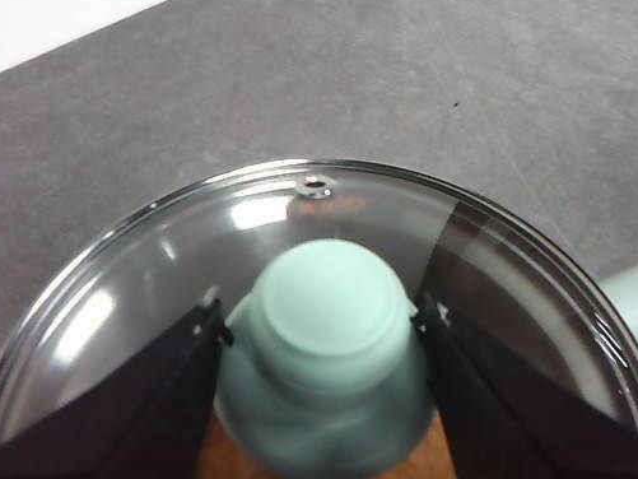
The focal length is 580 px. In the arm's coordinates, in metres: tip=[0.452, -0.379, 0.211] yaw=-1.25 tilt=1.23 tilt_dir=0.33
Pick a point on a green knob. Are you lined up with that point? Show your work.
Green knob: pixel (327, 339)
Going straight down, the gripper lands at: (328, 314)
Gap right in the image ~ 0.000 m
Gap up in the image ~ -0.014 m
Image right, in the arm's axes = (cos(yaw), sin(yaw)) = (cos(-1.25), sin(-1.25)) = (0.315, -0.949)
Image up, in the arm's axes = (-sin(yaw), cos(yaw)) = (0.949, 0.315)
Move = gap right * image right + gap up * image up = 0.000 * (0.315, -0.949) + (-0.014) * (0.949, 0.315) = (-0.013, -0.004) m
New position = tip + move = (0.452, -0.379) + (-0.013, -0.004) = (0.439, -0.383) m
Distance to move = sqrt((-0.013)**2 + (-0.004)**2) = 0.014 m
Lined up (within 0.02 m)? 0.014 < 0.02, so yes
